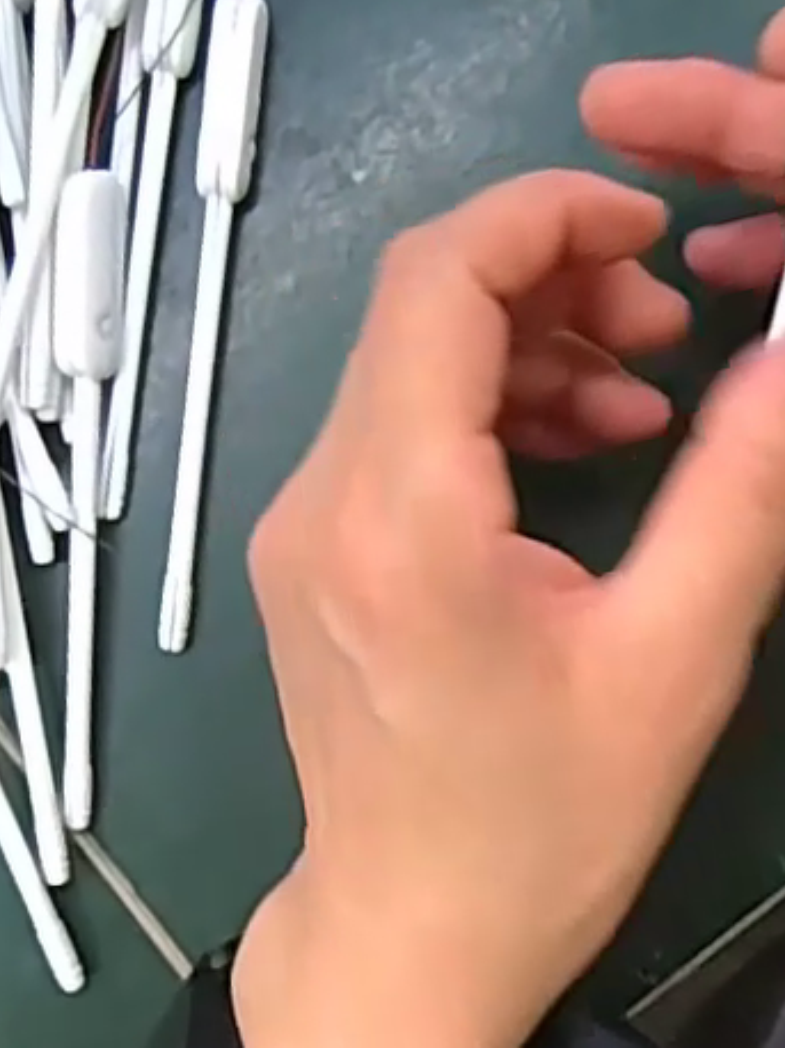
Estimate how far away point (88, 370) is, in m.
0.28
